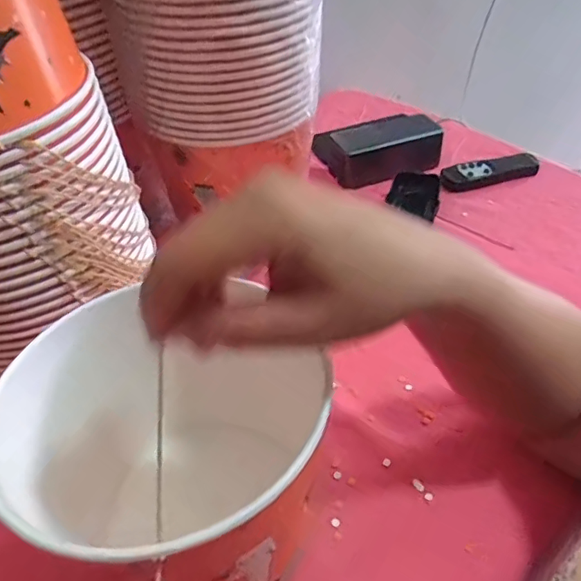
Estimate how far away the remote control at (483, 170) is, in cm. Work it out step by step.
Opposite edges: (440, 182), (539, 163)
True size parallel to the image plane ≈ 11.5 cm
Size in the image = √((539 − 440)² + (182 − 163)²) = 101 px
Focal length ≈ 520 px
Depth = focal length × true size / size in the image = 520 × 11.5 / 101 = 59.2 cm
